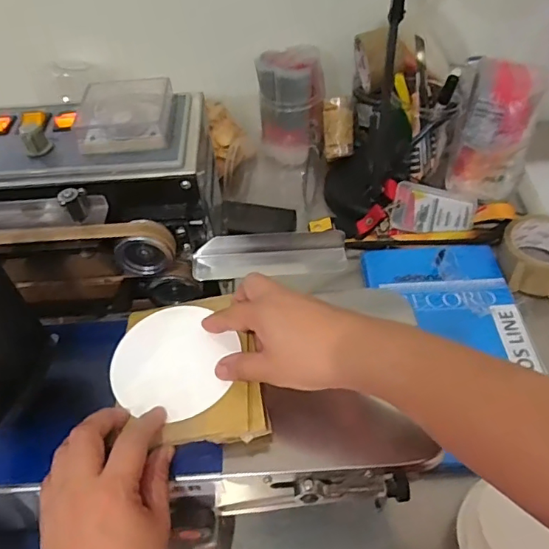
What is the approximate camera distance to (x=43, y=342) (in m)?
0.38

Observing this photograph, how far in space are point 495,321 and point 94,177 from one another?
45.6 centimetres

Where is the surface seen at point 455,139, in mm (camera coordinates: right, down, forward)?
(255, -190, 713)

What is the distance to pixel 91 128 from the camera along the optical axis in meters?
0.43

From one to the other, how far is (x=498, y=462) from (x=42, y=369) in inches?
12.22

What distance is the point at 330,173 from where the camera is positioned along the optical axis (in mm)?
782

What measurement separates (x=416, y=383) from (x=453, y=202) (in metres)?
0.46

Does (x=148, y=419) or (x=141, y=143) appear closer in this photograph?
(x=148, y=419)

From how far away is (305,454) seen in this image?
1.303 feet

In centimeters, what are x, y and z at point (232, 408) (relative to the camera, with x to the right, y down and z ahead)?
(-2.9, 9.3, 35.1)

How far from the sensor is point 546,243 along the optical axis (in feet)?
2.16

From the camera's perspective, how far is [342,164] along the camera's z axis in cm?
77.3

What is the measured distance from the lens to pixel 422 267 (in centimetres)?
63.5

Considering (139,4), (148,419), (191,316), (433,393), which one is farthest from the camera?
(139,4)

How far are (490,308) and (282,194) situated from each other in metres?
0.41

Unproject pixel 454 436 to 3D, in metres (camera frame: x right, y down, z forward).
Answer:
(0.101, 0.091, 0.286)

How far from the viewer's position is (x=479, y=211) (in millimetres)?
686

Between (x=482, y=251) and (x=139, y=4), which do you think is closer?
(x=482, y=251)

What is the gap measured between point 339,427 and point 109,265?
230 millimetres

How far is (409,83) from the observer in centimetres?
70.2

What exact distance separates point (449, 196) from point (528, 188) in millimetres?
115

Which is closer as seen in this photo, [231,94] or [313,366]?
[313,366]

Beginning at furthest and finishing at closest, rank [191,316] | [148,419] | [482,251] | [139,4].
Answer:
[139,4] → [482,251] → [191,316] → [148,419]
